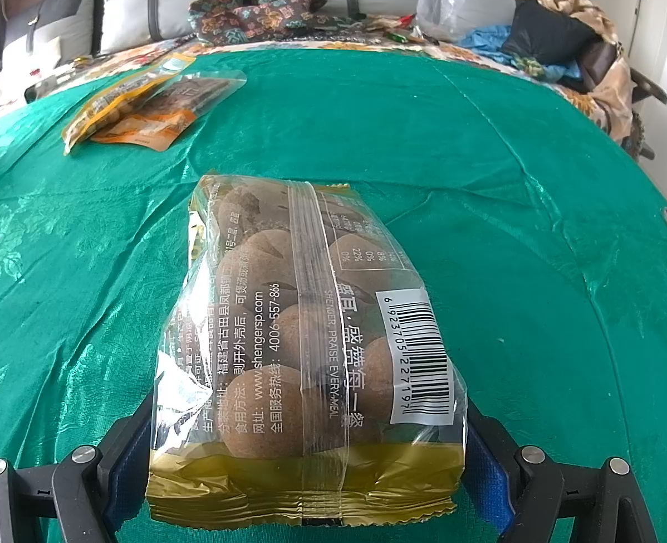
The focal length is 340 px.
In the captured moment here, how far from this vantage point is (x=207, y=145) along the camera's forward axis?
0.23 m

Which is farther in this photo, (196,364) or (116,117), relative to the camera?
(116,117)

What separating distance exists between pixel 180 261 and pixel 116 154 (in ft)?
0.50

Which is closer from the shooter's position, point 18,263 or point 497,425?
point 497,425

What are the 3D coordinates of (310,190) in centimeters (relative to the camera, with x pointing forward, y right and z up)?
(11.8, -0.8, 2.9)

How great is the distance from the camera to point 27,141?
267 mm

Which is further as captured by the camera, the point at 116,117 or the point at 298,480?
the point at 116,117

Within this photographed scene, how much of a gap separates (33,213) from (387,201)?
25.2 centimetres

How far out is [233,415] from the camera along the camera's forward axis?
64 mm

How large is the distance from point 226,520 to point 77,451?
1.63 inches

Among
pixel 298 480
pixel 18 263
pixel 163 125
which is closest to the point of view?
pixel 298 480

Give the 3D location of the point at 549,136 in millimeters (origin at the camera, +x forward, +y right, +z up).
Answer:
(275, 220, 137)

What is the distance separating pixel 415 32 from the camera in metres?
0.79

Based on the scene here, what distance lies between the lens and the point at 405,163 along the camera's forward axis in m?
0.21

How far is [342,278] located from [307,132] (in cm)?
18.3

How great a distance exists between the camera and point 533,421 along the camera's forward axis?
11.0 cm

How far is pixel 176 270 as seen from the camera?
0.490ft

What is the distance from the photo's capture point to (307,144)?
8.88 inches

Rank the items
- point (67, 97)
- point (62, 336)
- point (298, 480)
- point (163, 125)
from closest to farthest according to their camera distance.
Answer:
point (298, 480) < point (62, 336) < point (163, 125) < point (67, 97)

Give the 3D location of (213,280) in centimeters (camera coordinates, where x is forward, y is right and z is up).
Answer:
(8.2, -3.0, -0.2)

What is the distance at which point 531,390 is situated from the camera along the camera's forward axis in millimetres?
118

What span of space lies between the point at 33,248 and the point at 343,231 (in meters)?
0.20

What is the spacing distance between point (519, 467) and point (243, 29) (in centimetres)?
99.6
